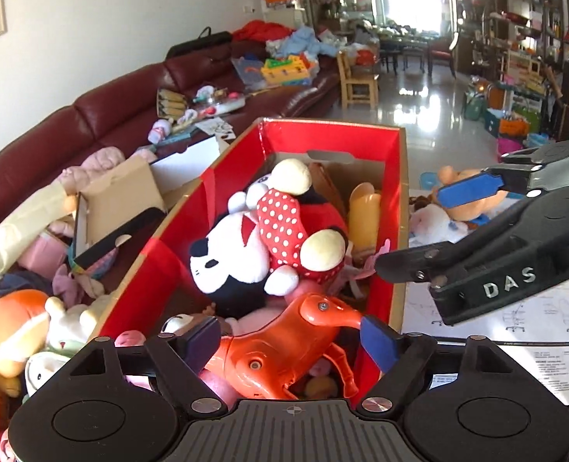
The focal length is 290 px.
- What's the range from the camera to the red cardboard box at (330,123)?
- 47.1 cm
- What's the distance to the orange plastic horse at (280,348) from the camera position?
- 18.8 cm
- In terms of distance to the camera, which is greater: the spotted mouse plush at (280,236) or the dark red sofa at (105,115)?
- the dark red sofa
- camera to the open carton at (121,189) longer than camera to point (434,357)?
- yes
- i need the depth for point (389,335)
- 10.1 cm
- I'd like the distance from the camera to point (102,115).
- 120.4 cm
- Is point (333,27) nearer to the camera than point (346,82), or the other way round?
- point (346,82)
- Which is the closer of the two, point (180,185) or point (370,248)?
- point (370,248)
